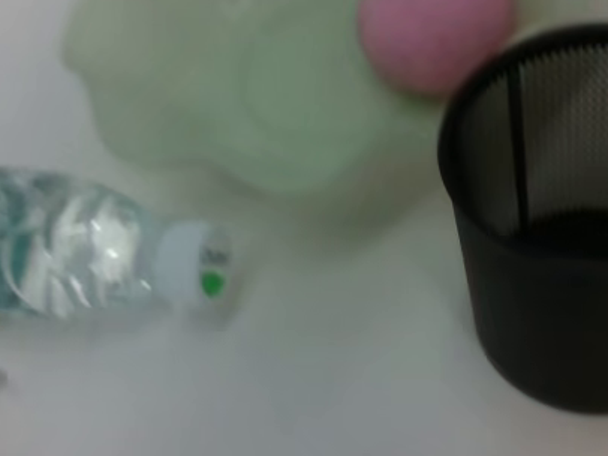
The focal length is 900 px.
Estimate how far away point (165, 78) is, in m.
0.413
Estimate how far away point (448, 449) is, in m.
0.312
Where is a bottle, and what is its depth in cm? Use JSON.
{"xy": [14, 242], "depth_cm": 33.8}
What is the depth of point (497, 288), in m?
0.266
